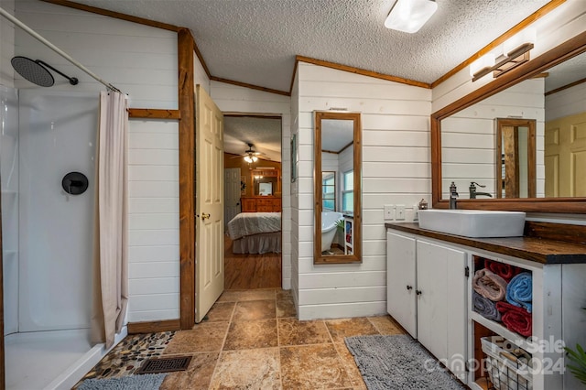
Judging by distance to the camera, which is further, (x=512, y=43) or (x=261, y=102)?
(x=261, y=102)

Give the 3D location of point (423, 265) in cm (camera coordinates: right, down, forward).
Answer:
(89, 49, 156)

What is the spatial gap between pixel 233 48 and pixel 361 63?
112cm

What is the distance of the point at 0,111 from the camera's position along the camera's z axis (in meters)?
1.62

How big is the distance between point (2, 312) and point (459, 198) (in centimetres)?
278

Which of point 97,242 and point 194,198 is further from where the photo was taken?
point 194,198

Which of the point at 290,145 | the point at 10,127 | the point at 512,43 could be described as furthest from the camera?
the point at 290,145

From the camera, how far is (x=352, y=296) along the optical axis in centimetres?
204

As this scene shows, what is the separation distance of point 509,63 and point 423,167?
0.90 metres

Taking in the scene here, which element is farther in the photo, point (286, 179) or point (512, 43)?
point (286, 179)

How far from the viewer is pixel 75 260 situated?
1751 mm

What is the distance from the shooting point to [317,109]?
199 cm

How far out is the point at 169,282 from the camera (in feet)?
6.09

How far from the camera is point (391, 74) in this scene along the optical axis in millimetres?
2053

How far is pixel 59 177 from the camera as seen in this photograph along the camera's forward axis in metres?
1.75

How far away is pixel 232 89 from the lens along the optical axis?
2619mm

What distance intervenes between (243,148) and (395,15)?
502cm

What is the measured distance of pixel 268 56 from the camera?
204 centimetres

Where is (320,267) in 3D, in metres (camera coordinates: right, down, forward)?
(0.25, 0.64, 2.00)

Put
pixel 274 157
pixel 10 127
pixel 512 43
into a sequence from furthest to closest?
pixel 274 157, pixel 10 127, pixel 512 43

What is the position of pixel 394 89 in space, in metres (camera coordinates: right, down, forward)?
(0.93, -0.97, 2.08)

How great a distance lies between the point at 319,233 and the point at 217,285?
1.28 meters

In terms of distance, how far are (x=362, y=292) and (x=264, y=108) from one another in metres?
2.22
